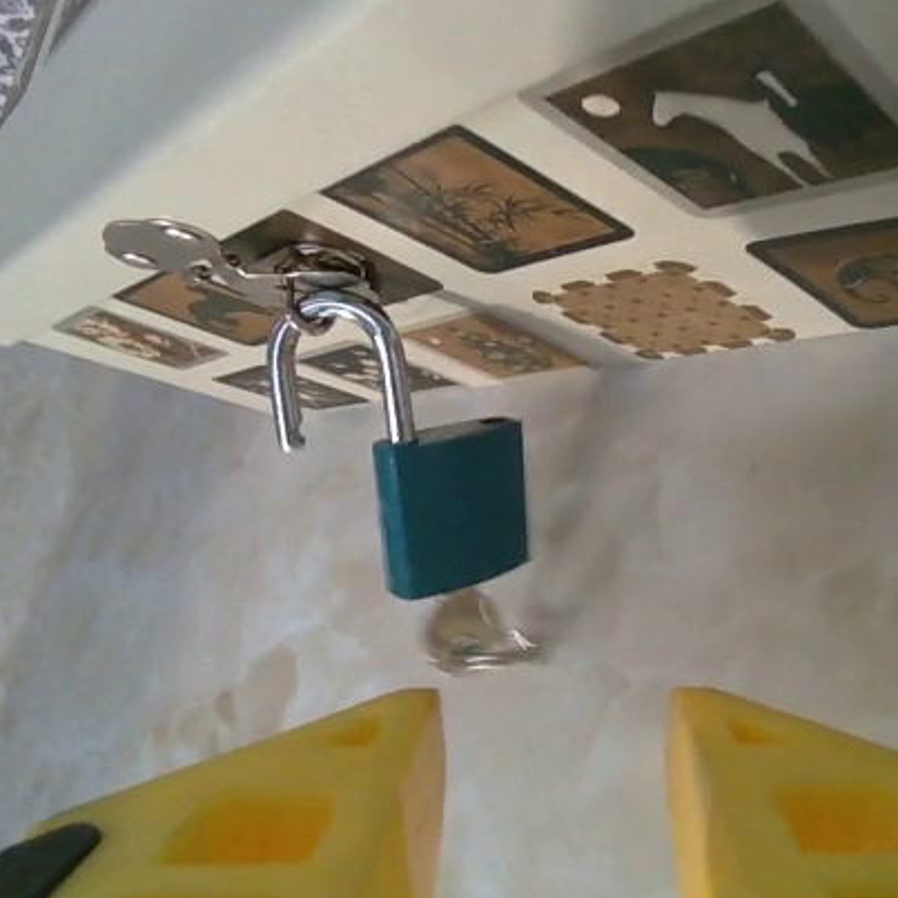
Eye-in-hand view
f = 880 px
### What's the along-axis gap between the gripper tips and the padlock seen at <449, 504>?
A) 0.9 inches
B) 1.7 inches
B)

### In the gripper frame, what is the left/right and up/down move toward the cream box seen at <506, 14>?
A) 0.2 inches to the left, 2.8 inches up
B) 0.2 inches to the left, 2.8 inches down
A)

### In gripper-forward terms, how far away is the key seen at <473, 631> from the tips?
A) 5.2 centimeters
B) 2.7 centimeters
A)

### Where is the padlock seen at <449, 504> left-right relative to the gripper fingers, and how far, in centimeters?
1.6 centimeters to the left

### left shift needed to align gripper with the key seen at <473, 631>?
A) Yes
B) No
A)

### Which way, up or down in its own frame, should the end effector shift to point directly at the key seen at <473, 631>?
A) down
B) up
A)

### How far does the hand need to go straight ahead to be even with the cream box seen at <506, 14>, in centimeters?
0.7 centimeters

